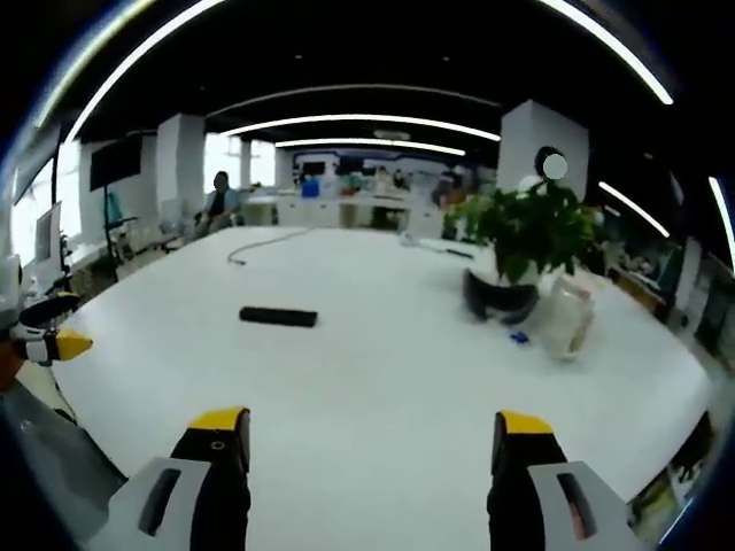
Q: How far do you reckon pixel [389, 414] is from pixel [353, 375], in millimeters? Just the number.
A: 78
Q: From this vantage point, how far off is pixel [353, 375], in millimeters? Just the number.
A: 315
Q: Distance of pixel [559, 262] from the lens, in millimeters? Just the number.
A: 377
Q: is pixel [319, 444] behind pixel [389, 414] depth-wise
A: no
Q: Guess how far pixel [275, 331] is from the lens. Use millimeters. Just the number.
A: 388
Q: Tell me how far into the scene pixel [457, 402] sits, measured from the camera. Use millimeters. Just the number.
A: 277
